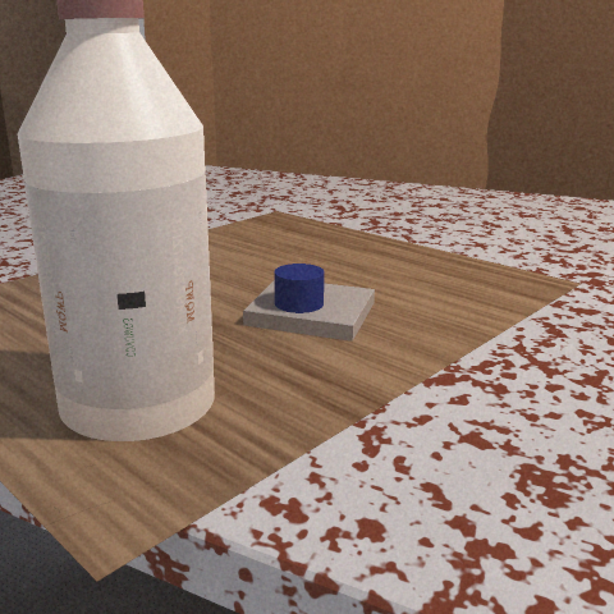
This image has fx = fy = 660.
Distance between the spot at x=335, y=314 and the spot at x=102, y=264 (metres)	0.157
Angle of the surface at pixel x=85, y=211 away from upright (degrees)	0
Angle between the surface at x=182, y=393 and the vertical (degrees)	1
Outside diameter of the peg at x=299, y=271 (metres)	0.028
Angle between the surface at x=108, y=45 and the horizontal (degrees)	57
